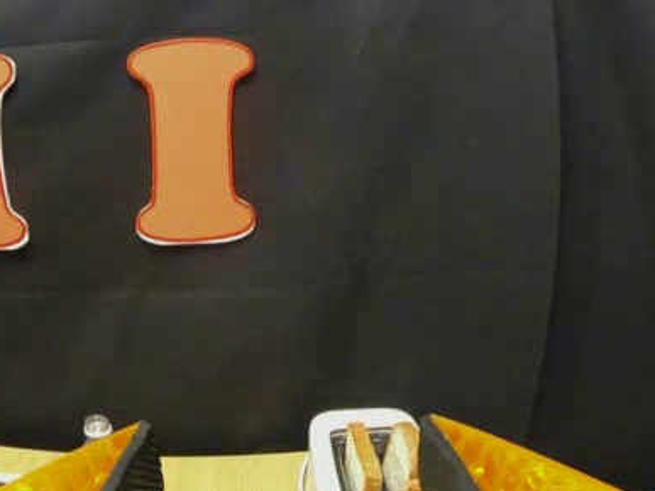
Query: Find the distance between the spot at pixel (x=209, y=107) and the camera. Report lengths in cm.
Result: About 66.1 centimetres.
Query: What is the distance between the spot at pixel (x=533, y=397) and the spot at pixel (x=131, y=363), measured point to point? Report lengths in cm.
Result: About 63.3 centimetres.
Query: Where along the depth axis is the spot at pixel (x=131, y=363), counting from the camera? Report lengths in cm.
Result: About 72.6 centimetres.
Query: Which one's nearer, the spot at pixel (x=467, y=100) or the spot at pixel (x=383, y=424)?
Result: The spot at pixel (x=383, y=424).
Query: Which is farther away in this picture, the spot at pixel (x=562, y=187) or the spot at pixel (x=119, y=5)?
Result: The spot at pixel (x=562, y=187).
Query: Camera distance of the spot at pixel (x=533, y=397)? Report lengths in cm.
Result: About 81.2 centimetres.
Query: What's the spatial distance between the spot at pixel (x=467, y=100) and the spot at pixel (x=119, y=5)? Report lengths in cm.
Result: About 50.2 centimetres.
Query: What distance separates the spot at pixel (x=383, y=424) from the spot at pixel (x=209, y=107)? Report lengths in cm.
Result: About 48.5 centimetres.
